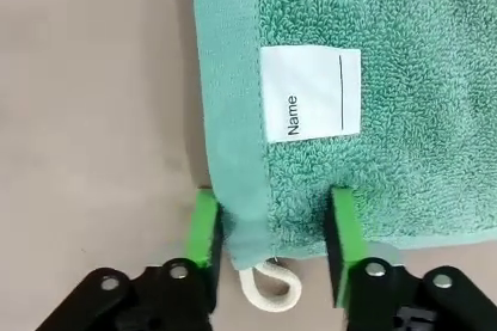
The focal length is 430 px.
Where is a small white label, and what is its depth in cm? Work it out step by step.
Pixel: (312, 83)
Endpoints: (263, 93), (360, 93)
Apparent size = 360 − 263 = 97 px
Actual size ≈ 3.1 cm
Depth = focal length × actual size ÷ apparent size = 430 × 3.1 ÷ 97 = 13.7 cm
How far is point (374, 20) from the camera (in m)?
0.131
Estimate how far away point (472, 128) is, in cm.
14.7
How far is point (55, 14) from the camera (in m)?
0.126
